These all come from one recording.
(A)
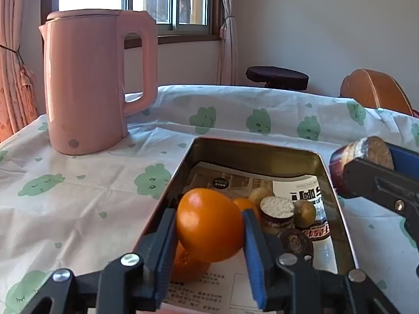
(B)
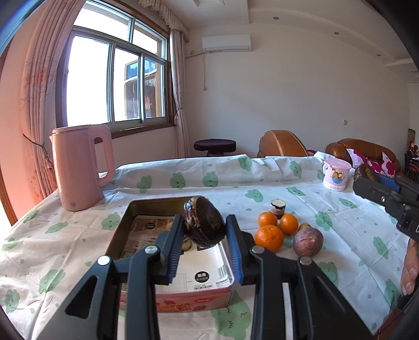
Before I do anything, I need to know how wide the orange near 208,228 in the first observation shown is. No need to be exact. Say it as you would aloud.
Thirty-one millimetres
